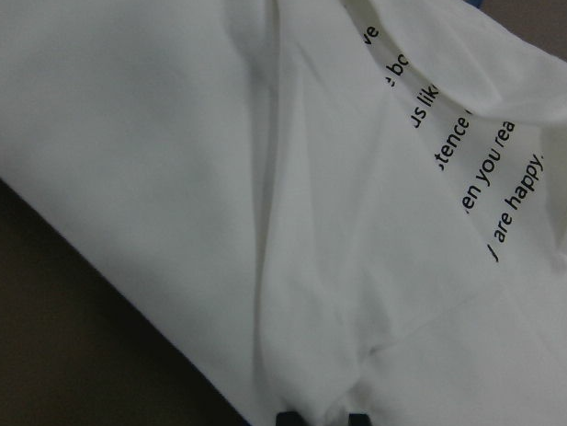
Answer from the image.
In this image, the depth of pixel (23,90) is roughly 6.4 inches.
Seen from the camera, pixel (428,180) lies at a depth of 7.8 inches.
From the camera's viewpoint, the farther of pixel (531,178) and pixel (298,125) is pixel (531,178).
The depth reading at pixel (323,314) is 6.3 inches.
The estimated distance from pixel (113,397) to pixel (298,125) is 5.2 inches.
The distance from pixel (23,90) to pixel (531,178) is 9.5 inches.
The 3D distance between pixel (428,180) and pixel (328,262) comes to 2.7 inches.
